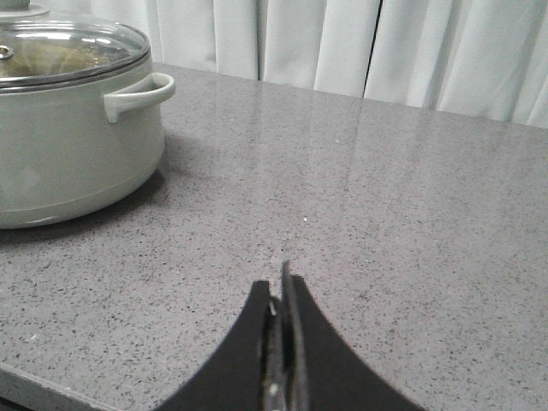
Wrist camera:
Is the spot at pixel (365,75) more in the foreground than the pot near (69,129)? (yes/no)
no
